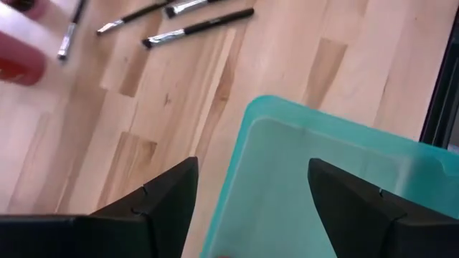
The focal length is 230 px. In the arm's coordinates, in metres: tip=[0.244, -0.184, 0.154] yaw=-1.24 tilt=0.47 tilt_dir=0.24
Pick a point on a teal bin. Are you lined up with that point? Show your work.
Teal bin: pixel (283, 186)
Spot straight below the gripper: (234, 164)
Gap right in the picture ≈ 0.054 m
Gap up in the picture ≈ -0.024 m
Picture right, in the arm's axes = (cos(yaw), sin(yaw)) = (cos(-1.24), sin(-1.24)) = (0.325, -0.946)
Picture up, in the arm's axes = (-sin(yaw), cos(yaw)) = (0.946, 0.325)
Move = gap right × picture right + gap up × picture up = 0.054 × (0.325, -0.946) + (-0.024) × (0.946, 0.325) = (-0.005, -0.059) m
Goal = tip + move = (0.244, -0.184) + (-0.005, -0.059) = (0.239, -0.243) m
Length of the move = √((-0.005)² + (-0.059)²) = 0.059 m
Lined up (within 0.02 m)? 0.059 ≥ 0.02, so no
